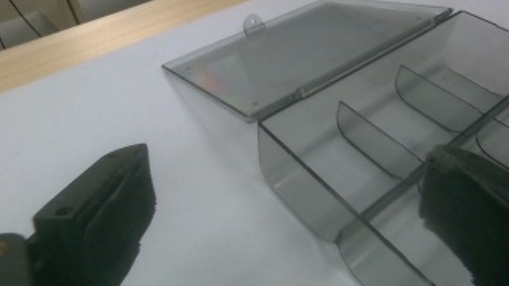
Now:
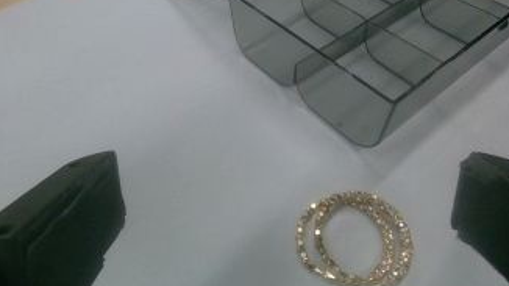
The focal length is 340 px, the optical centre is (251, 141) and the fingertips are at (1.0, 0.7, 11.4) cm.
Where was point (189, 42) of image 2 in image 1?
[203, 162]
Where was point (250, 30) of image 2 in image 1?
[278, 165]
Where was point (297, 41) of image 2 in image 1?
[338, 202]
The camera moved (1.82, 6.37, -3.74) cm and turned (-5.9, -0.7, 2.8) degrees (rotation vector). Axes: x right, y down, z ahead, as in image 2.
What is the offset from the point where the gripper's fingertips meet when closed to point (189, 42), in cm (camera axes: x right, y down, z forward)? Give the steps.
In image 1: (203, 162)
Lens distortion: small
Corrected for the turn = (203, 162) rotated by (5.9, 0.7, -2.8) degrees = (208, 129)
Shift in y = 129 - 42 = 87 px
Pixels from centre = 129 - 141 = -12 px
Depth = (focal length * move down - pixels from centre * move ahead) / shift = (340 * 6.37 - (-12) * (-3.74)) / 87 = (2165.8 - 44.88) / 87 = 2120.92 / 87 = 24.4 cm
Right of the camera = (x - centre x) * depth / focal length = (189 - 251) * 24.4 / 340 = -4.4 cm
Down from the camera = (y - centre y) * depth / focal length = (42 - 141) * 24.4 / 340 = -7.1 cm
From the fingertips = (right, down, depth) - fingertips = (-4.4, -7.1, 24.4) - (1.0, 0.7, 11.4) = (-5.4, -7.8, 13.0) cm
Would the fingertips close on that exact spot? no
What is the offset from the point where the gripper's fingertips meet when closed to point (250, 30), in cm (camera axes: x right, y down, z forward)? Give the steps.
In image 1: (278, 165)
Lens distortion: small
Corrected for the turn = (278, 165) rotated by (5.9, 0.7, -2.8) degrees = (282, 129)
Shift in y = 129 - 30 = 99 px
Pixels from centre = 129 - 141 = -12 px
Depth = (focal length * move down - pixels from centre * move ahead) / shift = (340 * 6.37 - (-12) * (-3.74)) / 99 = (2165.8 - 44.88) / 99 = 2120.92 / 99 = 21.4 cm
Right of the camera = (x - centre x) * depth / focal length = (250 - 251) * 21.4 / 340 = -0.1 cm
Down from the camera = (y - centre y) * depth / focal length = (30 - 141) * 21.4 / 340 = -7.0 cm
From the fingertips = (right, down, depth) - fingertips = (-0.1, -7.0, 21.4) - (1.0, 0.7, 11.4) = (-1.1, -7.7, 10.0) cm
Would the fingertips close on that exact spot? no
